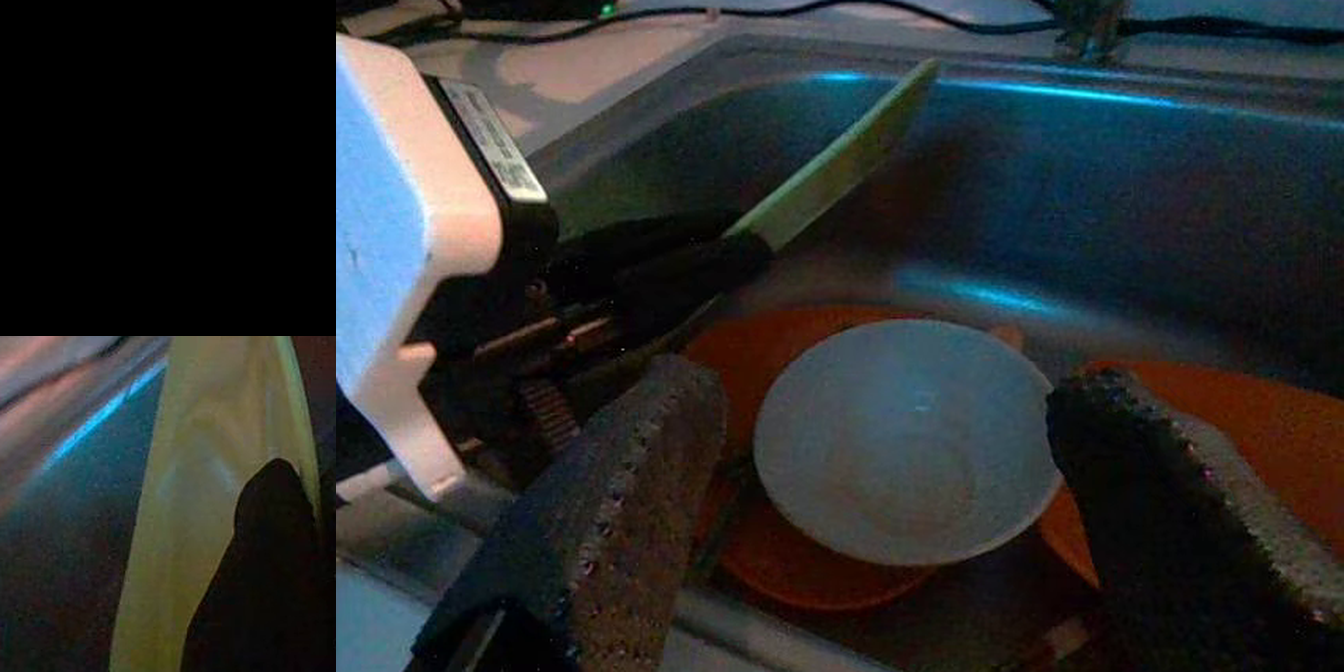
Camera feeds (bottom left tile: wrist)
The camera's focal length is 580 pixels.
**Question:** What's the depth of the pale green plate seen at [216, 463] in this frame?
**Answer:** about 17.4 cm

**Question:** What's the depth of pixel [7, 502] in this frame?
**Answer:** about 33.7 cm

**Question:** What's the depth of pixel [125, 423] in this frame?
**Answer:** about 34.5 cm

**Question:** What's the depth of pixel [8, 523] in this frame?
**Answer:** about 33.4 cm

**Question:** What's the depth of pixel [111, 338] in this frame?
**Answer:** about 40.0 cm

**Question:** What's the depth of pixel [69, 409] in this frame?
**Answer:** about 36.9 cm

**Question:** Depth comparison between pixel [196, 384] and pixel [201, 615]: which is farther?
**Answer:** pixel [196, 384]

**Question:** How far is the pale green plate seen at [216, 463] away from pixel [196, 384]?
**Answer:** about 3.6 cm

